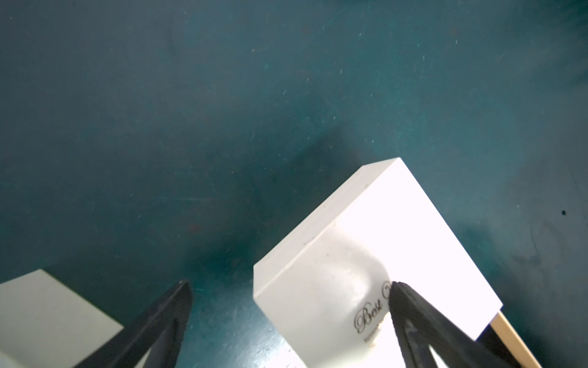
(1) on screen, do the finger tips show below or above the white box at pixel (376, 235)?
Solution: The finger tips appear below the white box at pixel (376, 235) in the photo.
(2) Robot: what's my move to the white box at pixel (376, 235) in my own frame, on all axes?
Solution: 3.8 cm to the right, 2.6 cm up and 0.9 cm forward, relative to the hand.
